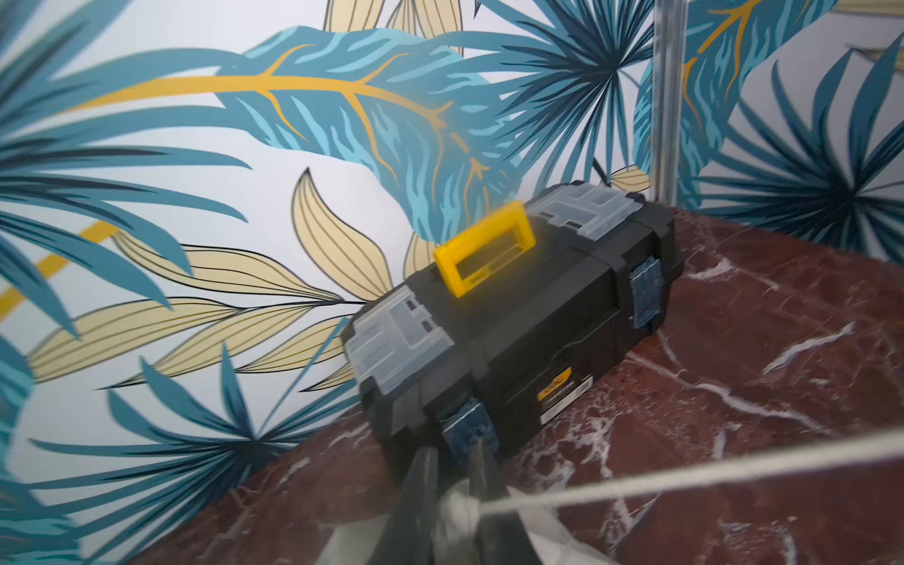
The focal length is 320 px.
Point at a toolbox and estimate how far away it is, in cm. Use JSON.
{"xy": [481, 346], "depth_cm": 30.3}
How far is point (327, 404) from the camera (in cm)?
51.8
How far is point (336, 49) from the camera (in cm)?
36.0
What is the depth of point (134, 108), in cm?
30.2
